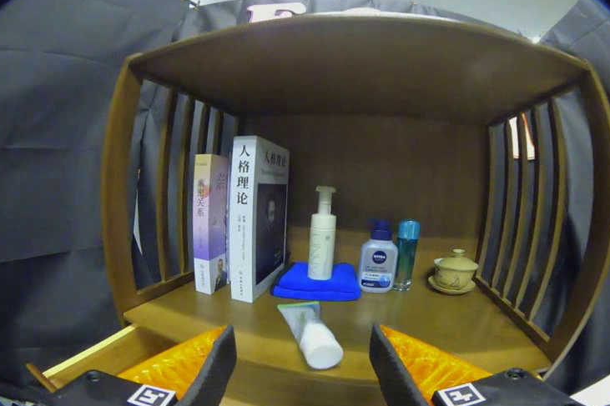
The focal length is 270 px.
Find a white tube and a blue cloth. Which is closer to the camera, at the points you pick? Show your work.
White tube: pixel (317, 342), depth: about 22.9 cm
Blue cloth: pixel (335, 289), depth: about 40.7 cm
Compare the depths: 22.9 < 40.7
Closer to the camera: white tube
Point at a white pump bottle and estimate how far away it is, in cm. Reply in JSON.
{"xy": [324, 221], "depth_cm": 45.4}
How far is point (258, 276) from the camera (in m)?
0.399
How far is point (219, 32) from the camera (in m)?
0.218
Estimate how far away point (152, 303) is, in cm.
33.4
